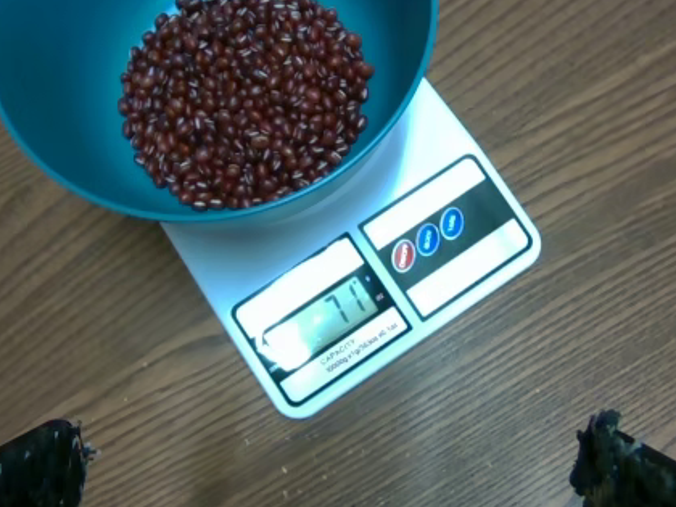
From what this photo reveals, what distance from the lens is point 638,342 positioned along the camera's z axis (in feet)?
0.842

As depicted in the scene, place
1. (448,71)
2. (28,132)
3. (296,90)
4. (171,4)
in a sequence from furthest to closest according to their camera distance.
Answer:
(448,71) → (171,4) → (296,90) → (28,132)

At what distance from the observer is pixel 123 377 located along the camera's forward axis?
0.861ft

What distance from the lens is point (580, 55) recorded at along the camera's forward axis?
0.294 metres

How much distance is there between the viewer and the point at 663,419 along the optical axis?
0.813ft

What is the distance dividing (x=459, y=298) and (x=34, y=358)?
218 millimetres

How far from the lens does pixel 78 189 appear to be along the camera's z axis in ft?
0.574

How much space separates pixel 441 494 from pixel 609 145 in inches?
7.93

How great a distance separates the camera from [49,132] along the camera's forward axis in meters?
0.199

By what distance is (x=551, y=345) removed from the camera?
0.258 m

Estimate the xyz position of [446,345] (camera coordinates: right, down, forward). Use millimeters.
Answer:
(54, 46, 260)

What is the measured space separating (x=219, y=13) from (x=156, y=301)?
0.147m

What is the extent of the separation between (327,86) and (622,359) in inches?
7.66

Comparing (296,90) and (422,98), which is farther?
(422,98)

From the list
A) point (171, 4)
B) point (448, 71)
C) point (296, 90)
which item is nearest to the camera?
point (296, 90)

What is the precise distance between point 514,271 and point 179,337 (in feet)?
0.559

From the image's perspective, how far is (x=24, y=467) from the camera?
0.078m

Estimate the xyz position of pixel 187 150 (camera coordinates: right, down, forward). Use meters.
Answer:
(-0.068, -0.046, 0.237)

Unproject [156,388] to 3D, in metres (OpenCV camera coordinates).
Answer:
(-0.091, 0.068, 0.260)

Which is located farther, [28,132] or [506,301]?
[506,301]

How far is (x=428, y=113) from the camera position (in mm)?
265

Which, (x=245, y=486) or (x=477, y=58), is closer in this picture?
(x=245, y=486)

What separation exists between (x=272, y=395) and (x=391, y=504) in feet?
0.253
